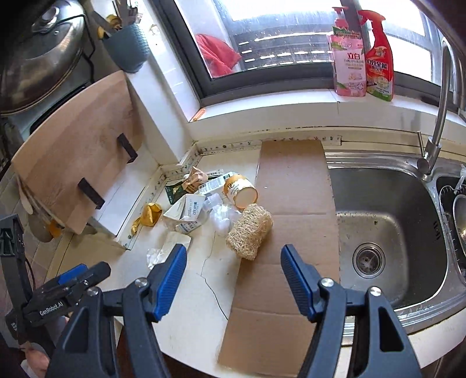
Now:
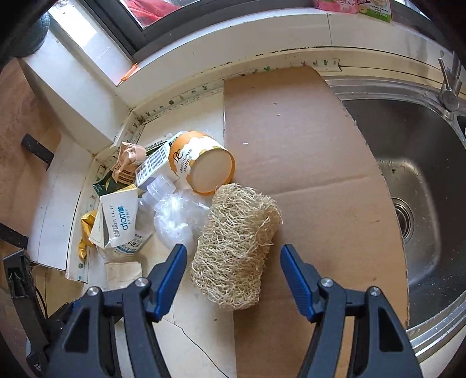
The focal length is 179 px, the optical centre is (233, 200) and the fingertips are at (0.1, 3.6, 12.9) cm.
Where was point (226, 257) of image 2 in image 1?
[245, 231]
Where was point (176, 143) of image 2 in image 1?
[230, 178]
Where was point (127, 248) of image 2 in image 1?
[185, 227]
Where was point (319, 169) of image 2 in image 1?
[300, 206]
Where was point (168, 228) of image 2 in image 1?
[218, 218]
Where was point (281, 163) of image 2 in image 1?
[282, 200]
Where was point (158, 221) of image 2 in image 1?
[213, 214]
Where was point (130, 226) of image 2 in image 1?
[197, 213]
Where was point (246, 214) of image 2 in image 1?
[258, 216]
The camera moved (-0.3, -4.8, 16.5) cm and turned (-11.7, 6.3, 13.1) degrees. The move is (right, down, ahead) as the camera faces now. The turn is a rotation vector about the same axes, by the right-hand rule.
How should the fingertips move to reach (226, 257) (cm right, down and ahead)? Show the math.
Match in image 1: (245, 231)
Lens distortion: small
With the camera's turn undone = (245, 231) rotated by (11.7, -6.3, -13.1) degrees = (228, 193)
Disparity in y = 193 - 257 = -64 px
Pixels from centre = 193 - 200 = -7 px
Depth = (focal length * move down - pixels from centre * move ahead) / disparity = (179 * (-4.8) - (-7) * 16.5) / (-64) = (-859.2 - (-115.5)) / (-64) = -743.7 / (-64) = 11.6 cm
Right of the camera = (x - centre x) * depth / focal length = (226 - 233) * 11.6 / 179 = -0.5 cm
Down from the camera = (y - centre y) * depth / focal length = (257 - 200) * 11.6 / 179 = 3.7 cm
Offset = (right, down, depth) - fingertips = (-0.5, 3.7, 11.6) - (0.1, 3.6, 12.9) = (-0.6, 0.1, -1.3) cm
Between the fingers? yes
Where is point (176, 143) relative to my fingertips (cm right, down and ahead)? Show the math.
Match in image 1: (230, 178)
Lens distortion: too large to triangulate
Depth ≈ 17.2 cm
Right of the camera ≈ -6.0 cm
Down from the camera ≈ -5.9 cm
Offset = (right, down, depth) - fingertips = (-6.0, -5.9, 17.2) - (0.1, 3.6, 12.9) = (-6.1, -9.5, 4.3) cm
Between the fingers? no
